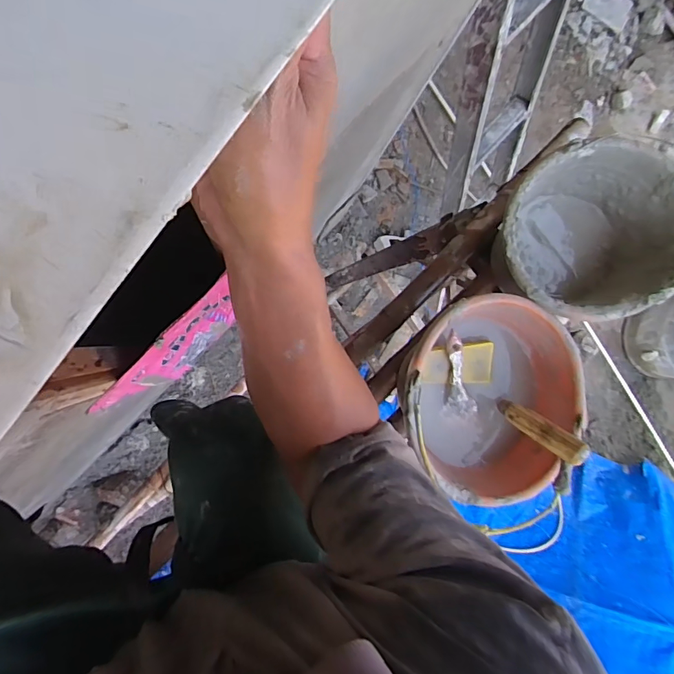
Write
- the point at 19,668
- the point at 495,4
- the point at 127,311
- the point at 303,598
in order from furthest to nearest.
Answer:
the point at 127,311 → the point at 495,4 → the point at 19,668 → the point at 303,598

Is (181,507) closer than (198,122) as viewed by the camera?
No

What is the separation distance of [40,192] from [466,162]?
1.394 m

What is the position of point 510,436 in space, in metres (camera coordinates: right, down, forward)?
(0.268, 0.153, 0.680)

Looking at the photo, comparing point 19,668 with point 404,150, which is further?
point 404,150

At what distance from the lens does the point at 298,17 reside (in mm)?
131

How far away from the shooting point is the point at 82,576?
1.459 ft

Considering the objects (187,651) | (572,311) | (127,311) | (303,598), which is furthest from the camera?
(127,311)

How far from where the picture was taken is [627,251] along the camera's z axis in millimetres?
722

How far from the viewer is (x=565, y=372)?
2.043 feet

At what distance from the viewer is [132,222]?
0.129 meters

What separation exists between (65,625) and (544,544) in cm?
239.1

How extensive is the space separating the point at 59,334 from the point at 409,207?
2.545m

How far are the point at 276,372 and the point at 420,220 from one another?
2.393 metres

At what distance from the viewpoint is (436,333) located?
0.596 meters

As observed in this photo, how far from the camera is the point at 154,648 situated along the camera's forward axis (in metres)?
0.335

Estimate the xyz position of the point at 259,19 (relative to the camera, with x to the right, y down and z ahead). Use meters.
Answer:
(-0.023, -0.095, 0.132)

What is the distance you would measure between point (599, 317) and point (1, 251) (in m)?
0.653

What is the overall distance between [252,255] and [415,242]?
95.5 centimetres

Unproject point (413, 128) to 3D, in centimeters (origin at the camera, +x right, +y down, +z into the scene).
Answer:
(42.8, -116.6, 246.5)

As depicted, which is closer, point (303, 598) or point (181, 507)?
point (303, 598)

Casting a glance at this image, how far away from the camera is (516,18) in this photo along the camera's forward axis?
1.043 meters

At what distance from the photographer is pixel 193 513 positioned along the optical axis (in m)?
0.405
